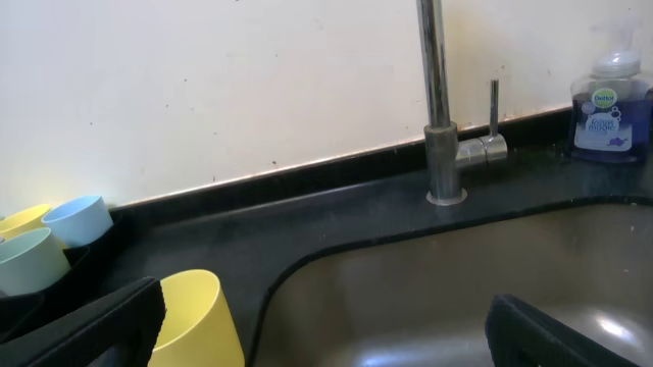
How far is the faucet located at column 439, row 112 from my fingertips? Answer in a sentence. Distance from the claw tips to the faucet located at column 439, row 112 is estimated at 348 millimeters.
